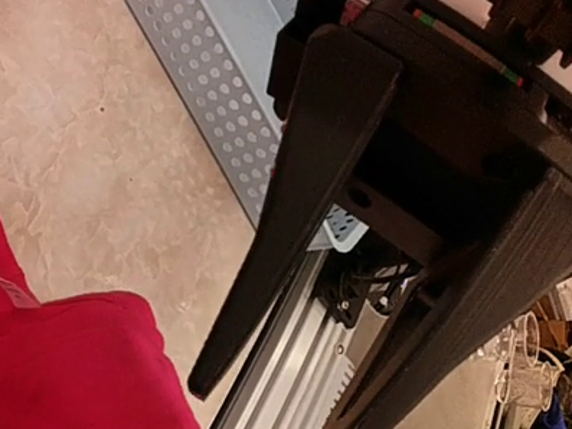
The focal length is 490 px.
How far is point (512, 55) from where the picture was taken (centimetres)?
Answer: 11.1 centimetres.
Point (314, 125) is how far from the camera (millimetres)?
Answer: 97 millimetres.
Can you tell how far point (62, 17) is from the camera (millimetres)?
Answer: 349 millimetres.
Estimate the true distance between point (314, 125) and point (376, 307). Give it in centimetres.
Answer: 50.8 centimetres.
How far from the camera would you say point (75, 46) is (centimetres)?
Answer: 35.4 centimetres.
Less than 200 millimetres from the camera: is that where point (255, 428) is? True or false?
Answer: False.
